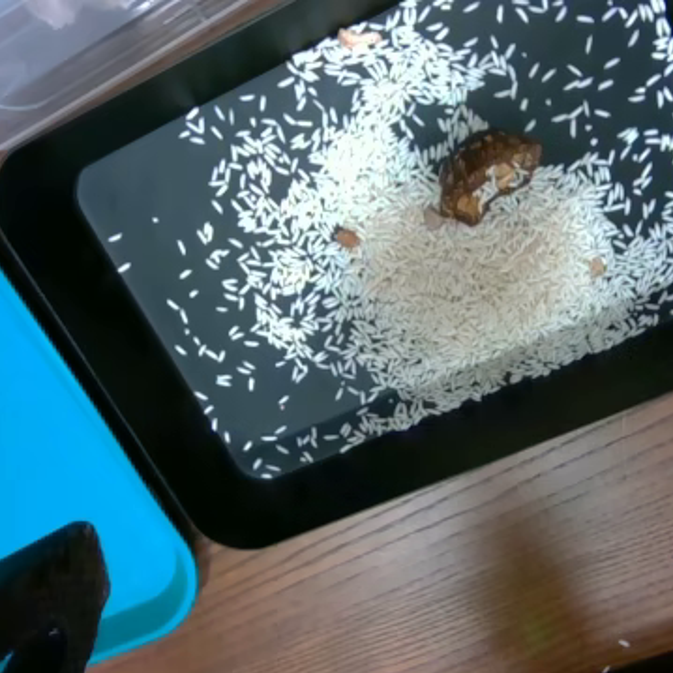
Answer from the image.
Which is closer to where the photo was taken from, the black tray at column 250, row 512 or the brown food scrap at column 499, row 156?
Pretty sure it's the brown food scrap.

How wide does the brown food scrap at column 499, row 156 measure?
Roughly 26 mm.

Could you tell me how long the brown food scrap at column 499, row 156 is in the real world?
It measures roughly 42 mm.

